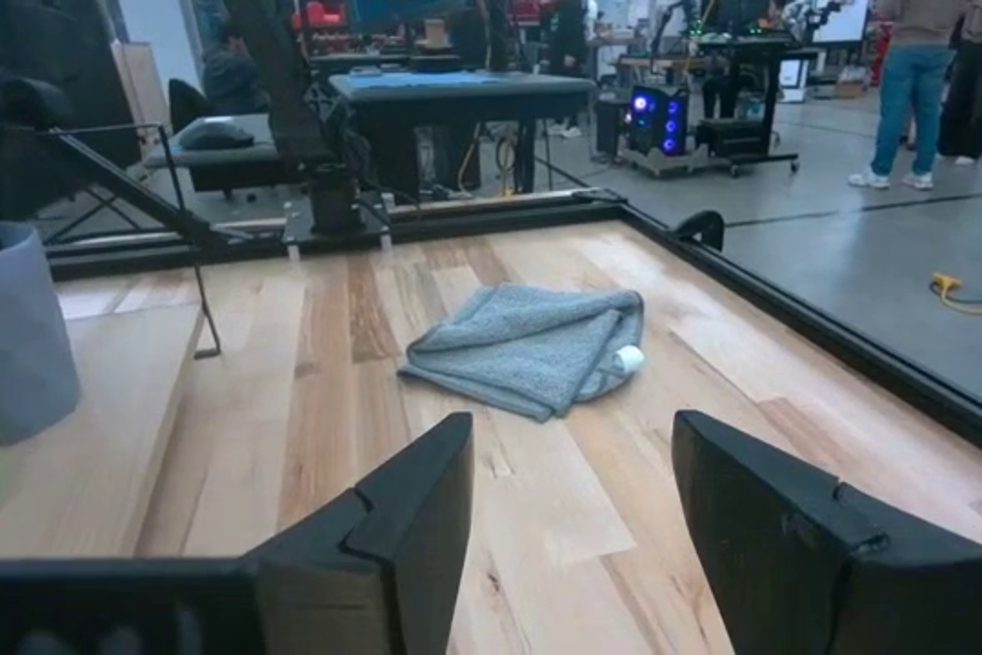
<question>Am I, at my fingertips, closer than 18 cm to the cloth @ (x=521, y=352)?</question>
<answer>No.</answer>
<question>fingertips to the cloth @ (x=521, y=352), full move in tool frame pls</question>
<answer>Left: 0.8 cm, down: 11.8 cm, forward: 32.1 cm.</answer>
